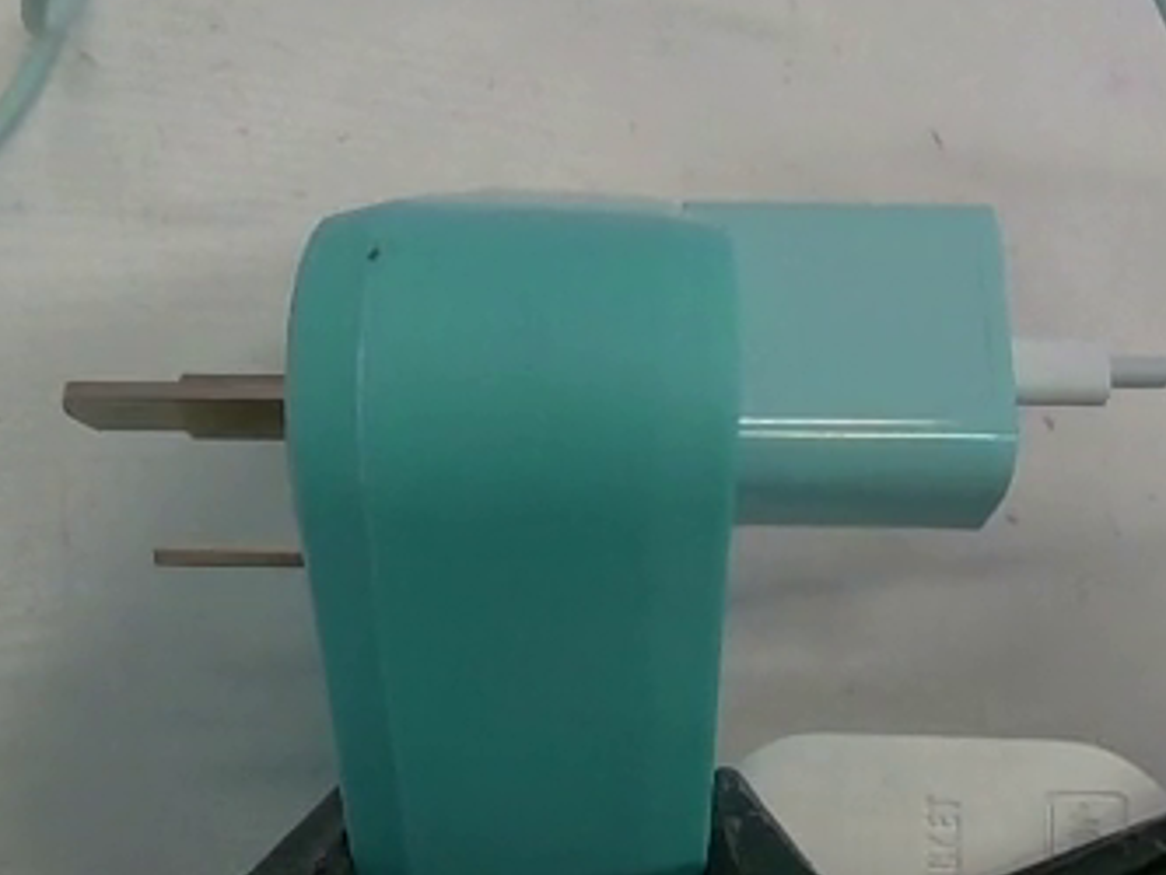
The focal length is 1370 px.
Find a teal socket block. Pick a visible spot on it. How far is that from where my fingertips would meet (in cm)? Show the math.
Where the fingertips would meet: at (552, 803), depth ≈ 14.8 cm
Teal socket block: at (509, 365), depth ≈ 9.4 cm
Ahead = object depth - fingertip depth = 9.4 - 14.8 = -5.4 cm
Right of the fingertips ≈ 0.0 cm
Down from the fingertips ≈ -3.9 cm
Distance = √(ahead² + right² + down²) = √((-5.4)² + 0.0² + (-3.9)²) = 6.7 cm
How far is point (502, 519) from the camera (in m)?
0.097
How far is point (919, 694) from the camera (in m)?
0.244
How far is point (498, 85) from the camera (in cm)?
23.5
